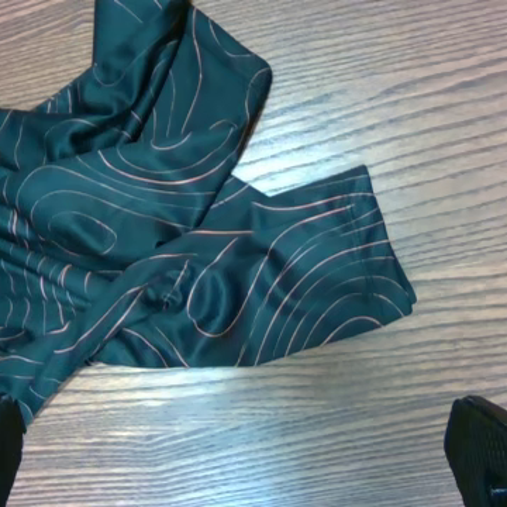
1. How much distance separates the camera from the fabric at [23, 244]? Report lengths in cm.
About 29.8 cm.
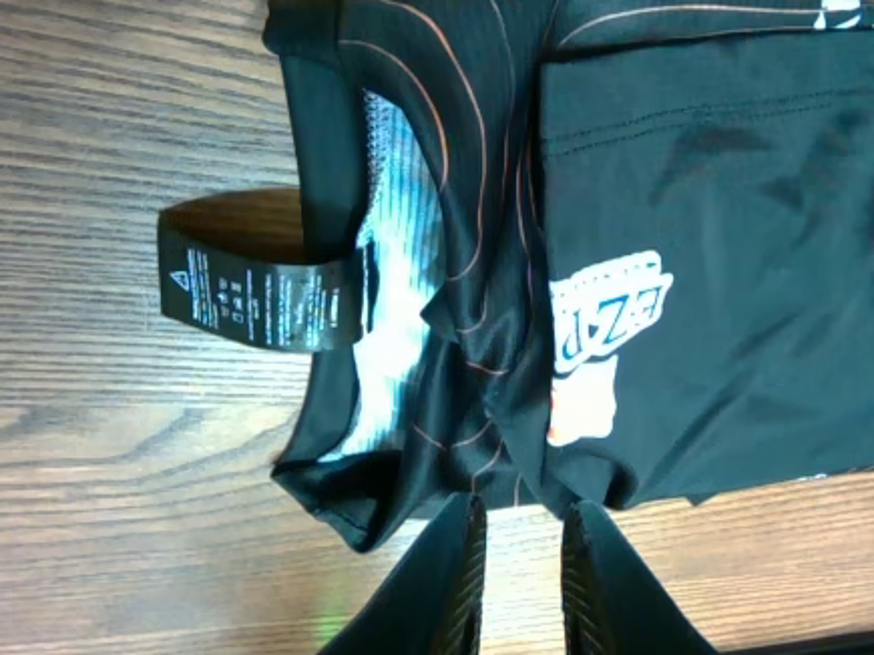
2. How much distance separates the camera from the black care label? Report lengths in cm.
About 15.9 cm.
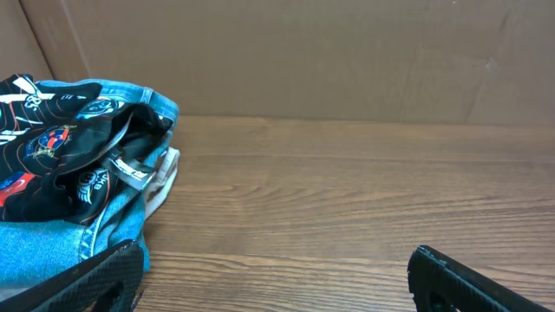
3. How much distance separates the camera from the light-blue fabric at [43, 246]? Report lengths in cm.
About 21.7 cm.
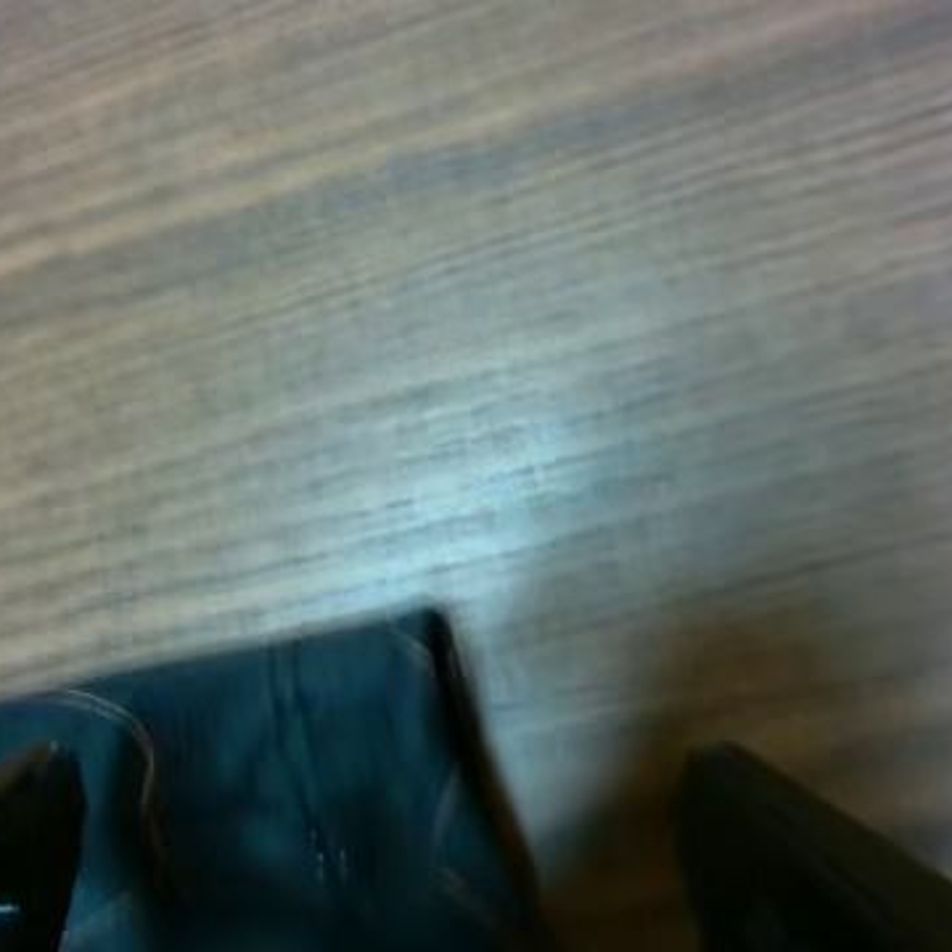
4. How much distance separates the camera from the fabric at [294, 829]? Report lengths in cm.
About 10.7 cm.
